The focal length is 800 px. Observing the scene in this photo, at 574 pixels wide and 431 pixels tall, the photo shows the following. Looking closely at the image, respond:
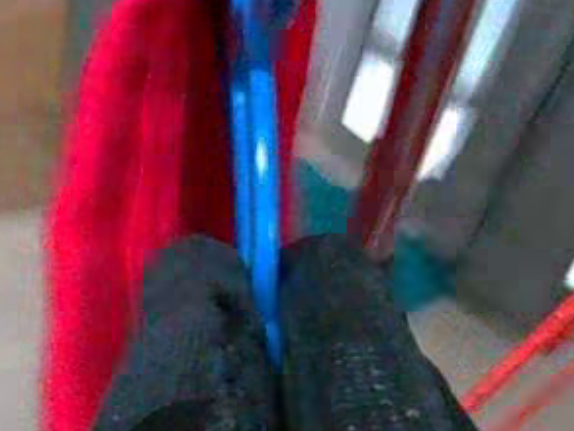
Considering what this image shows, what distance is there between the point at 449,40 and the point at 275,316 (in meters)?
0.242

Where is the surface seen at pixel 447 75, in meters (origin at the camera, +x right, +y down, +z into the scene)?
(0.063, -0.056, 0.320)

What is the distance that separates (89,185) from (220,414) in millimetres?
67

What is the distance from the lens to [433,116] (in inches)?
13.23

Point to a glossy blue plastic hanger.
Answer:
(257, 142)

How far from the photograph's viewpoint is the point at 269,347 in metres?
0.079

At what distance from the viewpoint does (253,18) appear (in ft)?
0.366

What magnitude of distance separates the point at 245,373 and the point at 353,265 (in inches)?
0.90

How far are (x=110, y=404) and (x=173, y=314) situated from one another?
1.1cm

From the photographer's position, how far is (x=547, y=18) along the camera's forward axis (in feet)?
3.809

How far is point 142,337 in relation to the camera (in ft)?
0.244

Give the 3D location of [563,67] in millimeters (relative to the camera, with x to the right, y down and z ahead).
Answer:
(390, -211, 1166)

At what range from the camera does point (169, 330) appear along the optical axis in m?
0.073

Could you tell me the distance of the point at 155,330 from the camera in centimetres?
7.4

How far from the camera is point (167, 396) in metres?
0.066
